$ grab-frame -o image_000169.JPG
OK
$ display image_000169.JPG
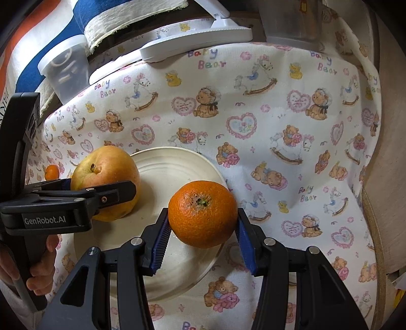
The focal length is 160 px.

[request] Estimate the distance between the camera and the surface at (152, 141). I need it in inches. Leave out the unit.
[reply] 8.0
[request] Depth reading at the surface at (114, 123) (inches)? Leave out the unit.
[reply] 7.3
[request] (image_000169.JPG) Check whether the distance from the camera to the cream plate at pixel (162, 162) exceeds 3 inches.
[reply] yep
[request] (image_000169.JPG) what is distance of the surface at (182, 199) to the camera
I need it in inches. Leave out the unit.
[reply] 3.8
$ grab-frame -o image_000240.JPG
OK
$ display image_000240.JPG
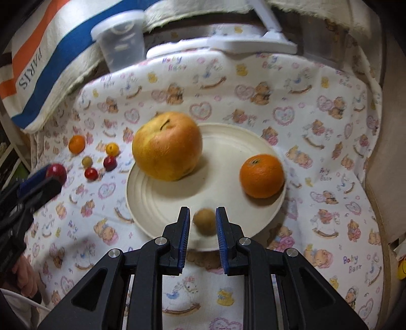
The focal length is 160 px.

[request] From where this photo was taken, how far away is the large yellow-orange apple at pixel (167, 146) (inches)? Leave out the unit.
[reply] 5.7
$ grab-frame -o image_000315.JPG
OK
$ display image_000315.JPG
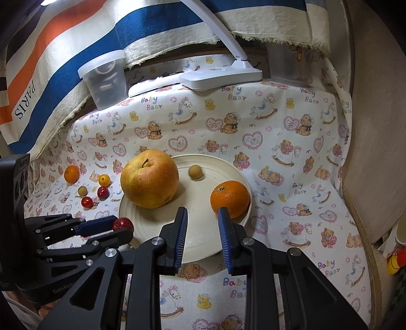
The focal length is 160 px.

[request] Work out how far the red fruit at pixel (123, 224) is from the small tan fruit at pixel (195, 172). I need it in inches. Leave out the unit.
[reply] 5.6
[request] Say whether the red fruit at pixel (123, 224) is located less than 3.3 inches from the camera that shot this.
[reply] nope
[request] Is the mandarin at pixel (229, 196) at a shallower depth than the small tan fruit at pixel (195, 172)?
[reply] yep
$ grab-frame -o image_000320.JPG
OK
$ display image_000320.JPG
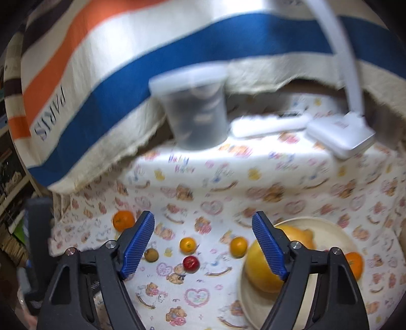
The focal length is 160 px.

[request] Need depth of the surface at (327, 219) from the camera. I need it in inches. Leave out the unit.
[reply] 7.5
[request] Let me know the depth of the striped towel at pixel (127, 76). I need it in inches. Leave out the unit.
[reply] 6.0
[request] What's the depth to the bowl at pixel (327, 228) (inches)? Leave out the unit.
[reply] 7.0
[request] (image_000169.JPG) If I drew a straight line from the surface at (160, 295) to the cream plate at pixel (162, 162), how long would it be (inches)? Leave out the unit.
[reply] 6.2
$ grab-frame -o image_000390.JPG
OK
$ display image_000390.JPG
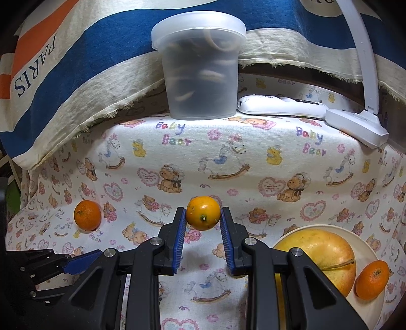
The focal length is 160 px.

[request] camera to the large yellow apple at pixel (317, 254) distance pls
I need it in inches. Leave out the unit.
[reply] 3.1
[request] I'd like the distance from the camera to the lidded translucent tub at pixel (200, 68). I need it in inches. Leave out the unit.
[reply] 4.6
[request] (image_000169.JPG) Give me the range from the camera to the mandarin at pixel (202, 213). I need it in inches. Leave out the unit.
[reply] 3.5
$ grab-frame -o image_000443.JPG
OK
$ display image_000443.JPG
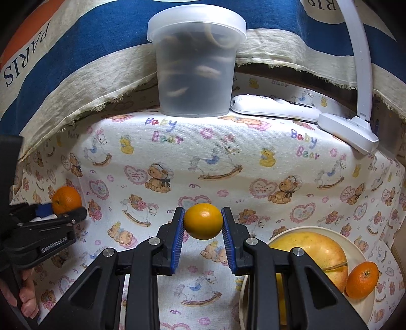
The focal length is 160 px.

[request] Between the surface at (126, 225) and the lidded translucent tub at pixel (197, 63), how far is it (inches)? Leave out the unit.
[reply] 7.9
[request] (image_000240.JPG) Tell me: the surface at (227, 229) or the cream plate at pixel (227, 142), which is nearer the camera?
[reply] surface at (227, 229)
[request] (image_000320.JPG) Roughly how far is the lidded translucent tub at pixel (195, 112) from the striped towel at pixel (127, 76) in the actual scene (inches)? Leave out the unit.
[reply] 4.0
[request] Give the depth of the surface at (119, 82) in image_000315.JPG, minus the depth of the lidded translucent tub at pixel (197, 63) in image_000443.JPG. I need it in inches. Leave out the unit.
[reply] 4.7
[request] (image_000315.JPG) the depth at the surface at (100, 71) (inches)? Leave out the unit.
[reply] 7.5
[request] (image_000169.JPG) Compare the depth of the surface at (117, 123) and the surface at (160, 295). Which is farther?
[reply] surface at (117, 123)
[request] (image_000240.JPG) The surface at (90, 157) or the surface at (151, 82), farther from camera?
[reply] surface at (90, 157)
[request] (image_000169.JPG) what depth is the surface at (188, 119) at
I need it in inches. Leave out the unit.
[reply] 6.9
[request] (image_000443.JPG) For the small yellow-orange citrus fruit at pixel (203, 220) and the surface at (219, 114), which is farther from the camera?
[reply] surface at (219, 114)
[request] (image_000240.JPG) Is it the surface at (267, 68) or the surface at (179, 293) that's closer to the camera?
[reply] surface at (179, 293)
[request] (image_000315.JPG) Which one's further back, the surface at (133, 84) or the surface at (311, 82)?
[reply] surface at (133, 84)
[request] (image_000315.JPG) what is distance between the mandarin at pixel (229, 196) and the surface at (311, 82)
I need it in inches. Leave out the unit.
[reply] 10.3
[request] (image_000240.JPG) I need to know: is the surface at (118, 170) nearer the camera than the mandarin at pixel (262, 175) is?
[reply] nope
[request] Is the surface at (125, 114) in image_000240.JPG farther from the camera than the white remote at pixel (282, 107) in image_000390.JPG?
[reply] yep
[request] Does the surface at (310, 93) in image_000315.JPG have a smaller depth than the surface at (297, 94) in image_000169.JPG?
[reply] nope
